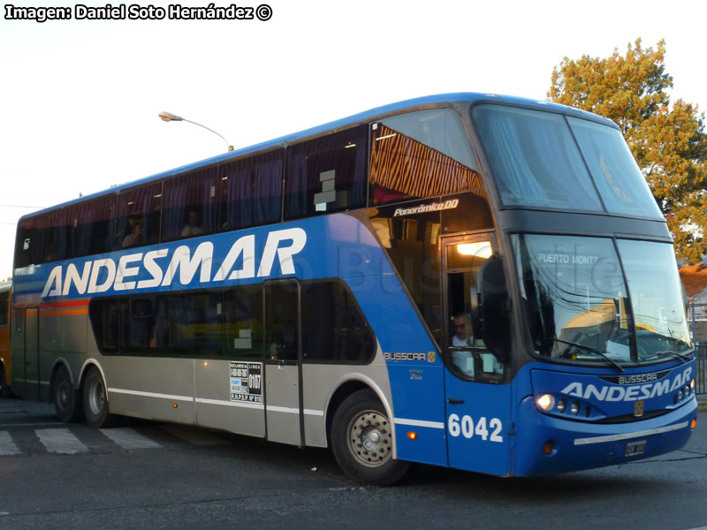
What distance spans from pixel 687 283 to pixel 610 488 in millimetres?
41462

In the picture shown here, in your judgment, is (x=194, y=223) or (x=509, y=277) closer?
(x=509, y=277)

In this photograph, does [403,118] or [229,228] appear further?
[229,228]

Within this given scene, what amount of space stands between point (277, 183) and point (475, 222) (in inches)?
133

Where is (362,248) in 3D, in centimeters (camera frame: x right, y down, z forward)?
(10, -18, 915)

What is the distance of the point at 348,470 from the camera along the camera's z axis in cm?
913

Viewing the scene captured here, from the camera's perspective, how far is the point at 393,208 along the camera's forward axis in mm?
8836

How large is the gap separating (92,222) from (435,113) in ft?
26.6

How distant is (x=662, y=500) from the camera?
8047 millimetres

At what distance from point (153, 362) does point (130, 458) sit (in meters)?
2.08

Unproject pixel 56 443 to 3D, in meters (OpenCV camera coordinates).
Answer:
(-4.31, 2.59, 12.37)

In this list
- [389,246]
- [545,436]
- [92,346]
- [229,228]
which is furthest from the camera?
[92,346]

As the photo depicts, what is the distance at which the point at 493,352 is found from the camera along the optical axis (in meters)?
7.62

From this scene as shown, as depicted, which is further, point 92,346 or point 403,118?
point 92,346

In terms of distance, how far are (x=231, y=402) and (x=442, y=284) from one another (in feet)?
13.4

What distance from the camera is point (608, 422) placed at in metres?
7.73

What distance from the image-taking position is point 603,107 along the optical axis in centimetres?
3350

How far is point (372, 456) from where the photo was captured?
8961mm

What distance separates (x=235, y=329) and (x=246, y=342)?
280 millimetres

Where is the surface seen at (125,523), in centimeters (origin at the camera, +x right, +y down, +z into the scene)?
(-192, 219, 722)

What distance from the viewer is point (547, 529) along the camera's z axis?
273 inches

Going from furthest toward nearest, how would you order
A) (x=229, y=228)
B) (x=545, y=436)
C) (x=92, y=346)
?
(x=92, y=346), (x=229, y=228), (x=545, y=436)

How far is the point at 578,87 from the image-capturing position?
34375 mm
